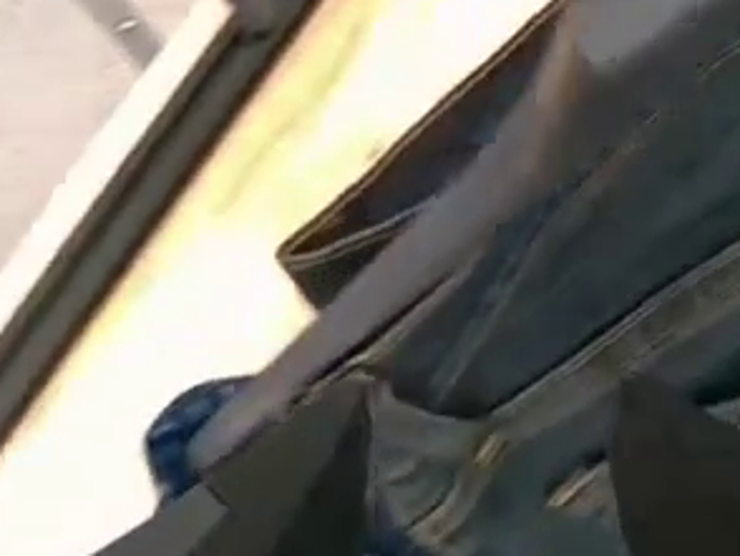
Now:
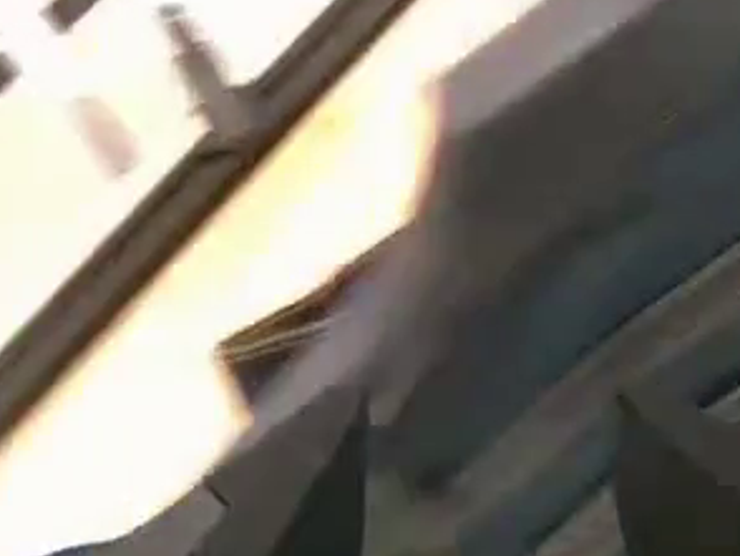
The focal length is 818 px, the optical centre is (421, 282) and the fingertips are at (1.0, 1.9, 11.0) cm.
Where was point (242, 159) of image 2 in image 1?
[275, 37]
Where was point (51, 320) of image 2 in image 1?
[102, 222]
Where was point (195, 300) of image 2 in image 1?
[244, 194]
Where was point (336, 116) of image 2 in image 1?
out of view
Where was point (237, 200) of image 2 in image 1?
[274, 82]
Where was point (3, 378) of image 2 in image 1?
[62, 288]
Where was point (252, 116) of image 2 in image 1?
out of view
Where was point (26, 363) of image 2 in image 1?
[81, 271]
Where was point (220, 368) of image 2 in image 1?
[280, 263]
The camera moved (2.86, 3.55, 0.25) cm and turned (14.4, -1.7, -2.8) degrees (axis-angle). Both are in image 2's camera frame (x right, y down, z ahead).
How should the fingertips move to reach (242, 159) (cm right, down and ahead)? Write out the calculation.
In image 1: (275, 37)
Lens distortion: small
Without the rotation = (275, 37) rotated by (-14.4, 1.7, 2.8) degrees = (312, 244)
Parallax in y = 244 − 159 = 85 px
Pixels from centre = 244 − 282 = -38 px
Depth = (focal length × move down − pixels from centre × move ahead) / parallax = (818 × 3.55 − (-38) × 0.25) / 85 = (2903.9 − (-9.5)) / 85 = 2913.4 / 85 = 34.3 cm
Right of the camera = (x − centre x) × depth / focal length = (242 − 421) × 34.3 / 818 = -7.5 cm
Down from the camera = (y − centre y) × depth / focal length = (159 − 282) × 34.3 / 818 = -5.2 cm
From the fingertips = (right, down, depth) − fingertips = (-7.5, -5.2, 34.3) − (1.0, 1.9, 11.0) = (-8.5, -7.1, 23.3) cm
Would closing now pinch that exact spot? no
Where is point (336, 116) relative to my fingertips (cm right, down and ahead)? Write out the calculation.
In image 1: out of view, so can't triangulate
Estimated depth ≈ 35.5 cm
Right of the camera = (x − centre x) × depth / focal length = (336 − 421) × 35.5 / 818 = -3.7 cm
Down from the camera = (y − centre y) × depth / focal length = (116 − 282) × 35.5 / 818 = -7.2 cm
From the fingertips = (right, down, depth) − fingertips = (-3.7, -7.2, 35.5) − (1.0, 1.9, 11.0) = (-4.7, -9.1, 24.5) cm
Would closing now pinch that exact spot? no
